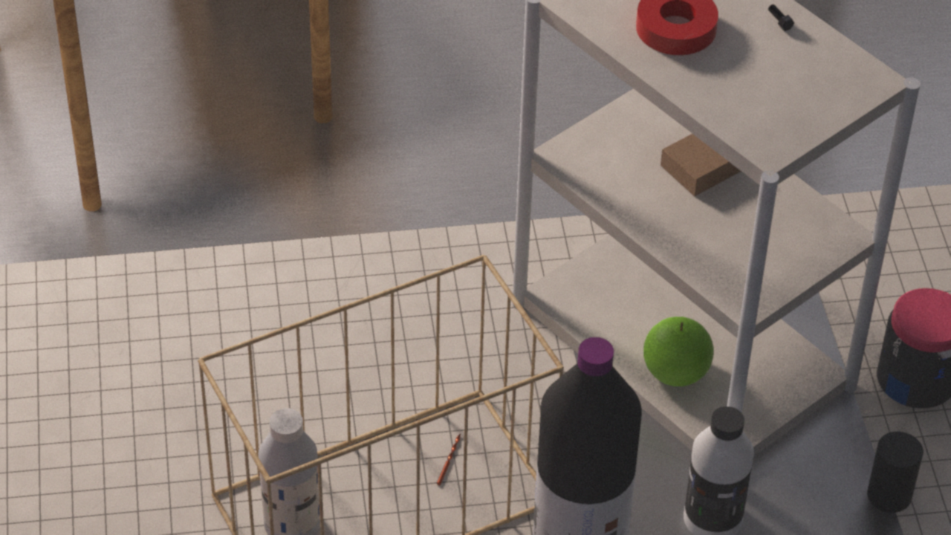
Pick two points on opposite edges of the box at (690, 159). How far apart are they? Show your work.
Physical size ≈ 5.8 cm
Edges: (672, 143), (717, 183)
Size in pixels = √((717 − 672)² + (183 − 143)²) = 60 px
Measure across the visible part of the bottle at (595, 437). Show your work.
Physical size ≈ 8.6 cm
Edges: (538, 434), (638, 440)
Size in pixels = √((638 − 538)² + (440 − 434)²) = 100 px
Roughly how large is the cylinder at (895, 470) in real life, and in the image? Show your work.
Physical size ≈ 8.0 cm
Edges: (886, 511), (904, 432)
Size in pixels = √((904 − 886)² + (511 − 432)²) = 81 px
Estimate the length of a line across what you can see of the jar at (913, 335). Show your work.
Physical size ≈ 11.8 cm
Edges: (913, 289), (913, 407)
Size in pixels = 407 − 289 = 118 px
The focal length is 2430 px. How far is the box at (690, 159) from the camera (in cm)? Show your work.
Distance = focal length × physical size / size in pixels = 2430 × 5.8 / 60 = 234.9 cm
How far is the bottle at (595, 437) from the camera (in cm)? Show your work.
Distance = focal length × physical size / size in pixels = 2430 × 8.6 / 100 = 209.0 cm
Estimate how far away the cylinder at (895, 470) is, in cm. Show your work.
Distance = focal length × physical size / size in pixels = 2430 × 8.0 / 81 = 240.0 cm
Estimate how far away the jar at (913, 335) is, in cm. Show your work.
Distance = focal length × physical size / size in pixels = 2430 × 11.8 / 118 = 243.0 cm
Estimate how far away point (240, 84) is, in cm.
372.5
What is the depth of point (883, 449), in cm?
228.1
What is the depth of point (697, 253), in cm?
224.9
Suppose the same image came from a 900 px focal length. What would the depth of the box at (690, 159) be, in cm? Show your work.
Distance = focal length × physical size / size in pixels = 900 × 5.8 / 60 = 87.0 cm
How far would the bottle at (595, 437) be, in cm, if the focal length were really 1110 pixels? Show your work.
Distance = focal length × physical size / size in pixels = 1110 × 8.6 / 100 = 95.5 cm
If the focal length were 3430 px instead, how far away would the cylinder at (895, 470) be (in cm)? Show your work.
Distance = focal length × physical size / size in pixels = 3430 × 8.0 / 81 = 338.8 cm
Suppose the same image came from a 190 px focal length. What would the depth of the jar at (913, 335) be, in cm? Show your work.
Distance = focal length × physical size / size in pixels = 190 × 11.8 / 118 = 19.0 cm
